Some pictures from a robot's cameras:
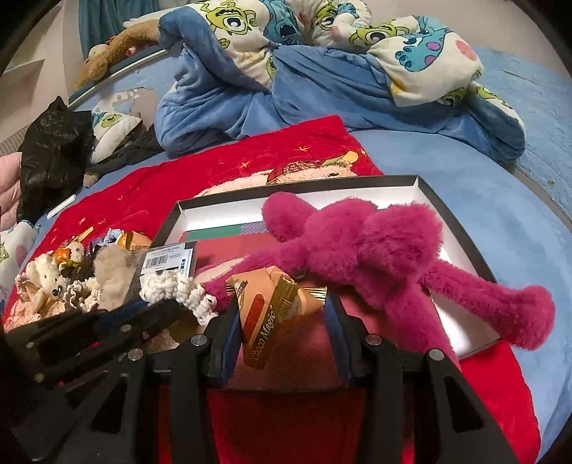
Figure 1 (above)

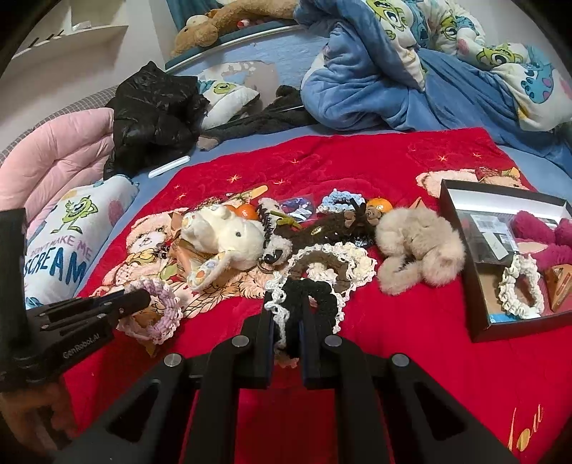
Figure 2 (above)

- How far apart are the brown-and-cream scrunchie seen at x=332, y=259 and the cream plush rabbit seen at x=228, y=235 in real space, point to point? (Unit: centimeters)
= 11.1
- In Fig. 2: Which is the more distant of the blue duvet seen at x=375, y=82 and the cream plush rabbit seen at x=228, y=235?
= blue duvet
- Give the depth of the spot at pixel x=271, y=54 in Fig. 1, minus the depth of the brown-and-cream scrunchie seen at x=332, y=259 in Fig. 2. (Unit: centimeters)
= 30.1
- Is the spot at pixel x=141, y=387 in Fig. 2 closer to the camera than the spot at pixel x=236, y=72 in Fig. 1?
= yes
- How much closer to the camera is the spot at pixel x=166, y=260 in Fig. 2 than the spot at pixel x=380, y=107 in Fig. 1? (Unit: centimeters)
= 19.8
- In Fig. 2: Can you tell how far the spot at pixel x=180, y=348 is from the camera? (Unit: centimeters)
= 18.2
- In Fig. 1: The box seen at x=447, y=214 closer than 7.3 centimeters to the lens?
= no
